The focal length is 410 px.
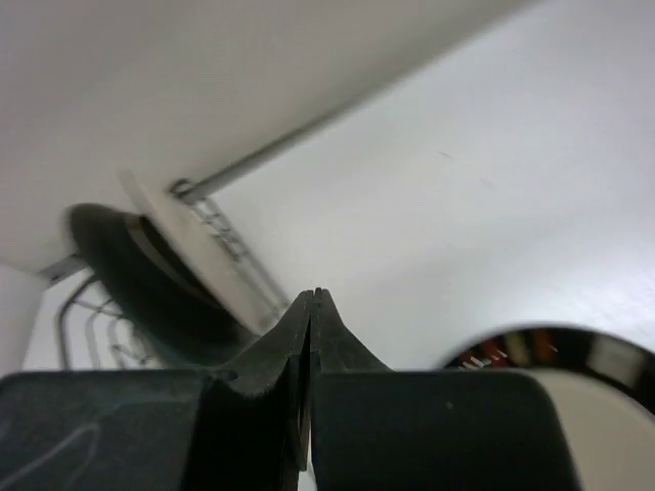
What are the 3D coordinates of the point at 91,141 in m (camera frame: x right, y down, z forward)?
(-0.363, -0.163, 0.611)

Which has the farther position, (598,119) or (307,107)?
(307,107)

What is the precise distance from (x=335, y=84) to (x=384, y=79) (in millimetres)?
72

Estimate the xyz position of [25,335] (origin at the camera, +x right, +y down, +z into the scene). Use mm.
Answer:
(-583, 165, 765)

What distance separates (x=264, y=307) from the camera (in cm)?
48.1

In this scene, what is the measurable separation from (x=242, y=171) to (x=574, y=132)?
46.3 centimetres

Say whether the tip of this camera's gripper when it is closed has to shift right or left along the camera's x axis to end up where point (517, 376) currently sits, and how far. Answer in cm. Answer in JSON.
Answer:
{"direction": "right", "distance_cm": 2.2}

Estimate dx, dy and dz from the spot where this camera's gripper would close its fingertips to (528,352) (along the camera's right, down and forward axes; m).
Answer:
(0.163, 0.063, 0.169)

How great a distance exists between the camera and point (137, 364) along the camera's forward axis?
1.835ft

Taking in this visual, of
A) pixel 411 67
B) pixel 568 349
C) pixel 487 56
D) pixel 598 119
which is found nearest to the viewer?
pixel 568 349

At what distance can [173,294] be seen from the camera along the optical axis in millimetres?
328

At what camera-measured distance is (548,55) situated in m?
0.471

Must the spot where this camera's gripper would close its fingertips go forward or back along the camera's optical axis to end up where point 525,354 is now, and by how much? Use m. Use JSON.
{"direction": "forward", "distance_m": 0.170}

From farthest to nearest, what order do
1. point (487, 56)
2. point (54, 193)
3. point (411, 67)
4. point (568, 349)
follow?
point (54, 193) > point (411, 67) > point (487, 56) > point (568, 349)

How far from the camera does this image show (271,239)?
538 mm

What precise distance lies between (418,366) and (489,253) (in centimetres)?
12.8

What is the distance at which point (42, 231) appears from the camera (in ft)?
2.450

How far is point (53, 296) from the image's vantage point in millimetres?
766

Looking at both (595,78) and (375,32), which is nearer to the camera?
(595,78)

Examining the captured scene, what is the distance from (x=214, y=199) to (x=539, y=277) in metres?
0.483

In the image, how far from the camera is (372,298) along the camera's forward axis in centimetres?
42.4

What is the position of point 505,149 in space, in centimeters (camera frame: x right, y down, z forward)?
(18.9, -10.7, 43.4)

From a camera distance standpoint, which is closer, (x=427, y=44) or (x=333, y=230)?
(x=333, y=230)

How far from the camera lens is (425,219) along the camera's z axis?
17.19 inches

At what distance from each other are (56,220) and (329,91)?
0.546 m

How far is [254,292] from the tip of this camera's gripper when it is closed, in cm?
35.9

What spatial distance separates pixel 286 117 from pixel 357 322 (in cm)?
36.4
